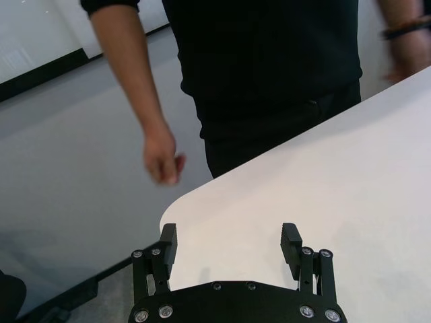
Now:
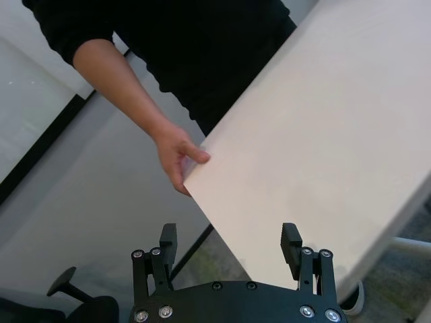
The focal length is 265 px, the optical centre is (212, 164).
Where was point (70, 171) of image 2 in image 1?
[38, 126]
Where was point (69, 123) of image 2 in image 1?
[60, 75]
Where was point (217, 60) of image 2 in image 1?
[260, 92]
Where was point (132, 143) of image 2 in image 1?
[120, 125]
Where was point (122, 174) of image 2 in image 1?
[95, 152]
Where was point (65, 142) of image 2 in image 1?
[47, 93]
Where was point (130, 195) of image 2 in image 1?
[94, 177]
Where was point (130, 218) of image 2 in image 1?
[84, 201]
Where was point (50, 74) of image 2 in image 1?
[63, 14]
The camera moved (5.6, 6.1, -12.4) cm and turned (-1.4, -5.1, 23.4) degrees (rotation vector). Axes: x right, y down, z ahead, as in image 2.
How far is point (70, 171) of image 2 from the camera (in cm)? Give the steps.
In image 1: (38, 126)
Lens distortion: small
Without the rotation = (38, 126) rotated by (1.4, 5.1, -23.4) degrees = (67, 186)
Shift in y = 186 - 171 = 15 px
Pixels from centre = 186 - 164 = 22 px
Depth = (focal length × move down - pixels from centre × move ahead) / shift = (265 × 6.1 - 22 × (-12.4)) / 15 = (1616.5 - (-272.8)) / 15 = 1889.3 / 15 = 126.0 cm
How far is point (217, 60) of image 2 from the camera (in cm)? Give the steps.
In image 1: (260, 92)
Lens distortion: small
Without the rotation = (260, 92) rotated by (1.4, 5.1, -23.4) degrees = (250, 66)
Shift in x = 250 - 217 = 33 px
Pixels from centre = 250 - 212 = 38 px
Depth = (focal length × move right - pixels from centre × move ahead) / shift = (265 × 5.6 - 38 × (-12.4)) / 33 = (1484 - (-471.2)) / 33 = 1955.2 / 33 = 59.2 cm
